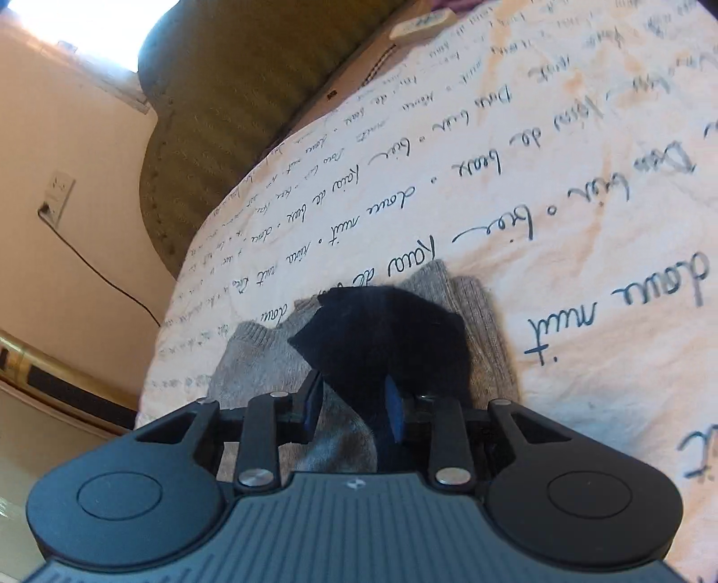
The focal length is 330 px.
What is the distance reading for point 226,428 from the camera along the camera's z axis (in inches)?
3.39

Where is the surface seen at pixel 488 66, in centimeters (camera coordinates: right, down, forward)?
(12.0, -21.2, 23.1)

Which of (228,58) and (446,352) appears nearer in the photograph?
(446,352)

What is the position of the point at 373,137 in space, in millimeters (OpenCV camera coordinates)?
(18, -171, 323)

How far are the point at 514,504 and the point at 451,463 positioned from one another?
0.056ft

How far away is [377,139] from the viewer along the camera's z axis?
0.316m

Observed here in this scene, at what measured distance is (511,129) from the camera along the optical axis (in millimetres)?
191

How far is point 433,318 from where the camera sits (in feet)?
0.509

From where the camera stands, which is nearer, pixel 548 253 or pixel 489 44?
pixel 548 253

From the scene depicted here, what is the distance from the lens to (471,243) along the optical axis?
0.593 feet

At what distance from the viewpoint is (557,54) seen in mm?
178

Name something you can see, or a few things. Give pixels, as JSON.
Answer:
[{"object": "cable", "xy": [94, 269]}]

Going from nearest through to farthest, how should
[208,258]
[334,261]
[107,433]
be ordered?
1. [334,261]
2. [208,258]
3. [107,433]

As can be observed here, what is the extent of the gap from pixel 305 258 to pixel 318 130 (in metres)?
0.263

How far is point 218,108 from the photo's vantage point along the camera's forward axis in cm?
76.9

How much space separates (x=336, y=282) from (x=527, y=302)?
152 millimetres

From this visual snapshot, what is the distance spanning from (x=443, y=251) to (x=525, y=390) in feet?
0.321

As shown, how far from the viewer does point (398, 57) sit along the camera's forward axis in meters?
0.547
